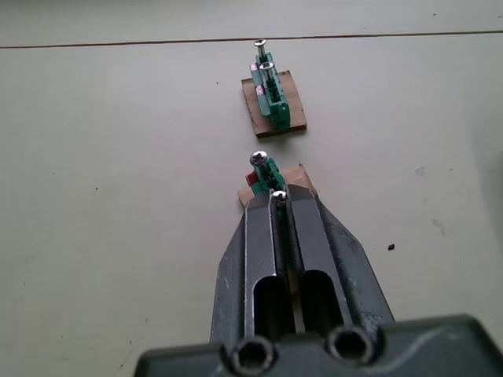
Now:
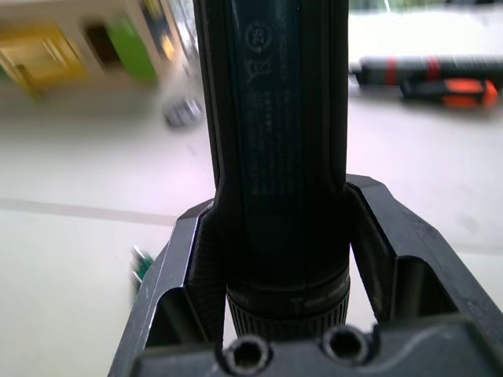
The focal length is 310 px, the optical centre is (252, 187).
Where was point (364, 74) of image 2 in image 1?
out of view
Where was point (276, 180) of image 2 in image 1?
moved
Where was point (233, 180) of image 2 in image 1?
moved
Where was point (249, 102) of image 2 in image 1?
moved
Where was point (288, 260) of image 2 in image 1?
moved
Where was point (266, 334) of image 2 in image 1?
on the gripper
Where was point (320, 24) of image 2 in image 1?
moved
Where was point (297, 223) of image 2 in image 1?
moved
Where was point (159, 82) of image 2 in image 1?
out of view
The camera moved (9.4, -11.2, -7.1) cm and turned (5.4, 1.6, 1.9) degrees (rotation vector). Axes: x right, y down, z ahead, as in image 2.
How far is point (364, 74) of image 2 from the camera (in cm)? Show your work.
Same point in image 1: out of view, so can't triangulate
Depth ~ 33.9 cm
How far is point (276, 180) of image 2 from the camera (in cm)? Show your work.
Same point in image 1: it moved, so can't triangulate
Depth ~ 7.0 cm
